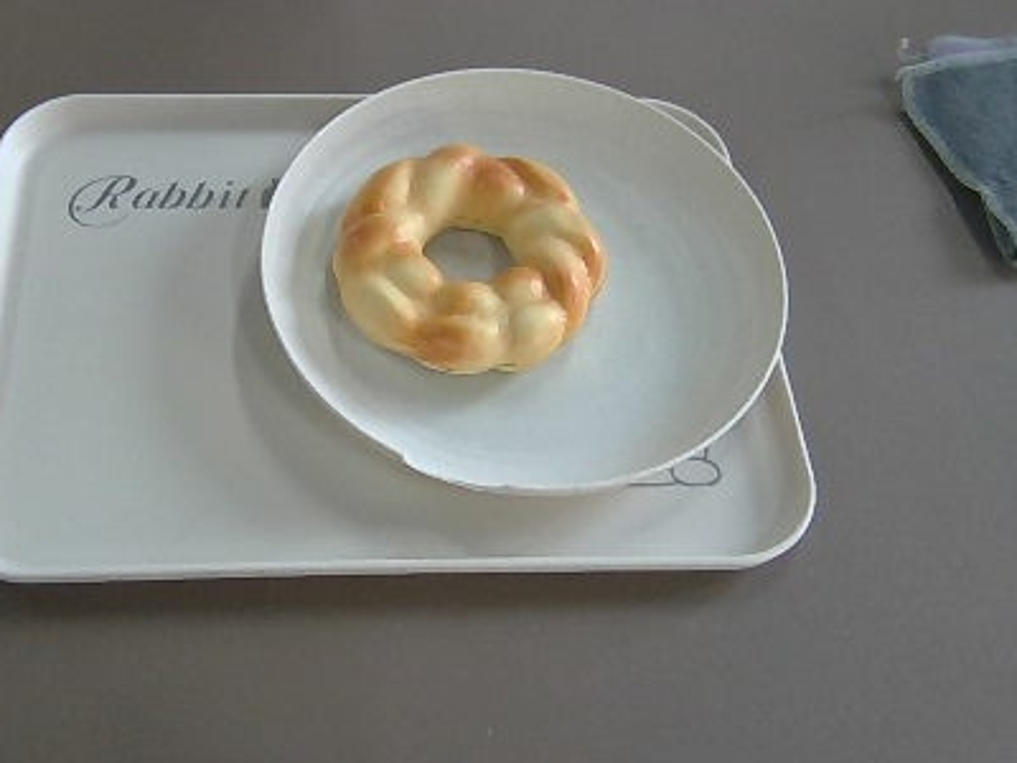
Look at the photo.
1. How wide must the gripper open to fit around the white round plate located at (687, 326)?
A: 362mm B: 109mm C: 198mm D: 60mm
C
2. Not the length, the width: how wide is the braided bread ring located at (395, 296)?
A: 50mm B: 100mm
B
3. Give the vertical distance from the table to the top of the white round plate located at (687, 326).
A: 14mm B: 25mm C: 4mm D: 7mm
B
